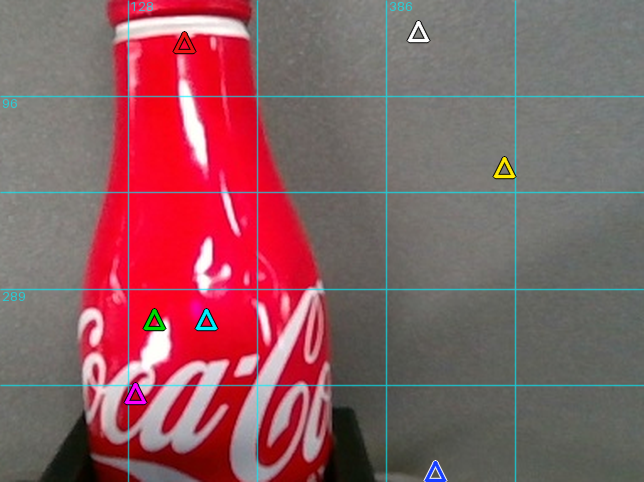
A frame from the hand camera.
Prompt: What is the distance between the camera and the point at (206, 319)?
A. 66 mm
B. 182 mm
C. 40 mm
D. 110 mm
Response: D

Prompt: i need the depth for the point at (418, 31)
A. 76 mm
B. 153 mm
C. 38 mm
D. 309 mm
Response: B

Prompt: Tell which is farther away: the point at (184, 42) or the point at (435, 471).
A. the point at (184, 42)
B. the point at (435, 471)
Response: B

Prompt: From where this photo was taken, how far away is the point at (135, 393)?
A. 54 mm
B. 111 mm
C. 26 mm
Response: B

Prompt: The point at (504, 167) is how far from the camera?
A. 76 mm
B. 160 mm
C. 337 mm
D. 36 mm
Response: B

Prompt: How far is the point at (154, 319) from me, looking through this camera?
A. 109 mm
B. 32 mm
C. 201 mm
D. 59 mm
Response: A

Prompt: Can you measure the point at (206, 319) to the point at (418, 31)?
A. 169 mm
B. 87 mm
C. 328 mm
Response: B

